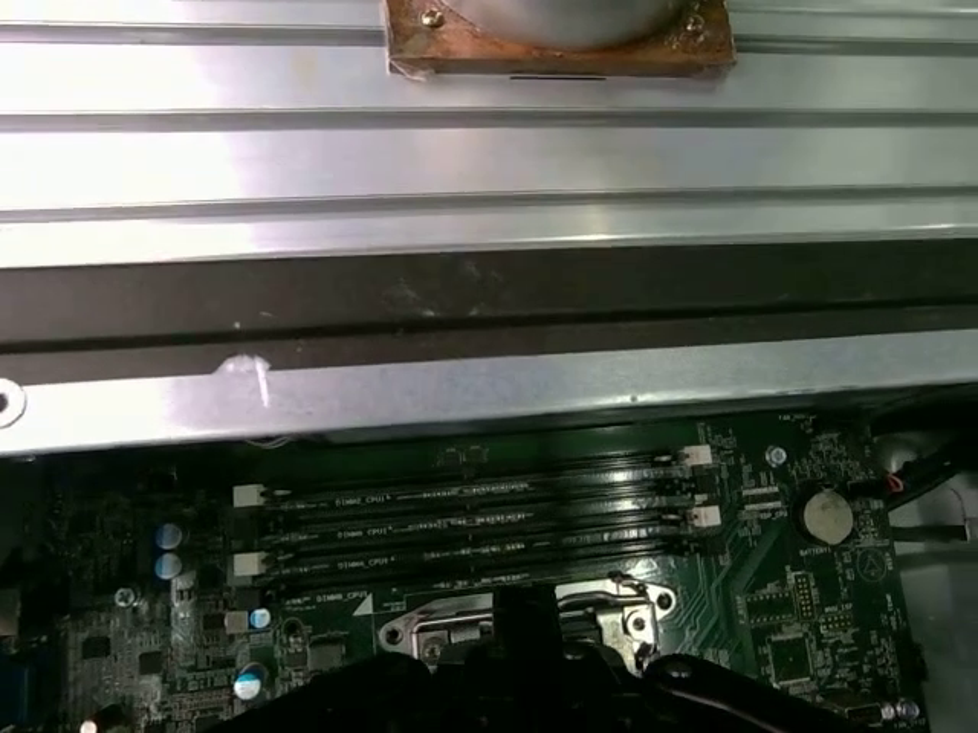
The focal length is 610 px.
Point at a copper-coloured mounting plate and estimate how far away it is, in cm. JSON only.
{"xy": [560, 48], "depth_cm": 26.5}
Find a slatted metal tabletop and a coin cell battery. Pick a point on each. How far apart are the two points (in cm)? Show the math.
Slatted metal tabletop: pixel (489, 167), depth ≈ 26.1 cm
Coin cell battery: pixel (829, 515), depth ≈ 22.4 cm
Gap in the image plane ≈ 19.0 cm
Depth gap = 26.1 − 22.4 = 3.7 cm
Distance = √(gap in the image plane² + depth gap²) = √(19.0² + 3.7²) = 19.4 cm
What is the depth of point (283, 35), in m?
0.258
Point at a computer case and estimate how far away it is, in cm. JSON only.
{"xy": [489, 306], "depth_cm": 6.5}
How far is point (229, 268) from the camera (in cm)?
6.2
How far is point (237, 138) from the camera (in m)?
0.247
